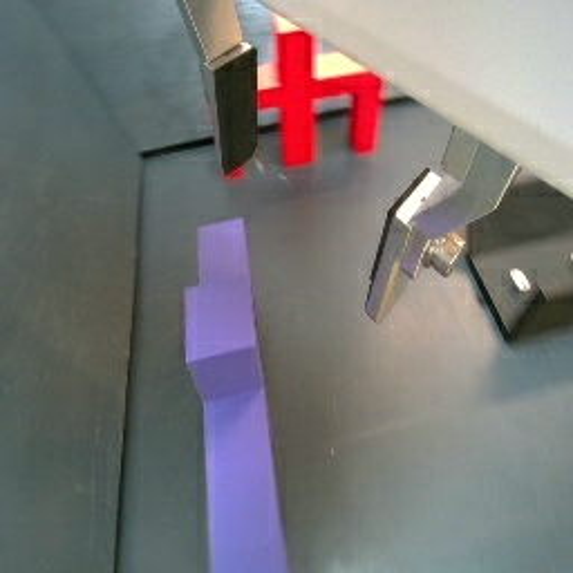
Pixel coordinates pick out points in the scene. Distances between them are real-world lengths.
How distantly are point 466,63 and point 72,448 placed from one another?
0.235 metres

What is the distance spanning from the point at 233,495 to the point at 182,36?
1.124 feet

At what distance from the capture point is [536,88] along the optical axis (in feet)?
0.176

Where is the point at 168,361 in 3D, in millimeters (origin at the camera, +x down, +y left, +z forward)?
(41, 84, 264)

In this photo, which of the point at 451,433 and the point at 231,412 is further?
the point at 451,433

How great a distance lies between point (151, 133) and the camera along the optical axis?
368mm

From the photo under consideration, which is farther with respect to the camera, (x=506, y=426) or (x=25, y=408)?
(x=506, y=426)

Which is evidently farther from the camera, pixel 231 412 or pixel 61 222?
pixel 61 222

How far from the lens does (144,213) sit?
0.337m

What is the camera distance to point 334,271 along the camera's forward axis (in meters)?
0.291

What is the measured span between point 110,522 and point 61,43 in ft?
1.119

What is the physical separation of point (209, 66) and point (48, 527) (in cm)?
19.1

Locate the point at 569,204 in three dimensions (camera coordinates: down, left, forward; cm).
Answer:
(-5.1, -23.2, 27.8)

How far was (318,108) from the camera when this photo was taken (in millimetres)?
383

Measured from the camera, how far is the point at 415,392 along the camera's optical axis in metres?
0.240

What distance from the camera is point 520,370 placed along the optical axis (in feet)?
0.794

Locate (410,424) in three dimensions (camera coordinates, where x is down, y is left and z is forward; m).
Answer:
(0.067, -0.087, 0.231)

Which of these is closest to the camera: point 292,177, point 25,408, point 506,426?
point 25,408

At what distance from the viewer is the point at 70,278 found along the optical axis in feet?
0.816

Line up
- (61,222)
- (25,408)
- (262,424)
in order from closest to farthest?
1. (262,424)
2. (25,408)
3. (61,222)

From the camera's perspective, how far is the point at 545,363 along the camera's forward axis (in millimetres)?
243

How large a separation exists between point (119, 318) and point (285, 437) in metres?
0.141

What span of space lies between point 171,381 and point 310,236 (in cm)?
14.7
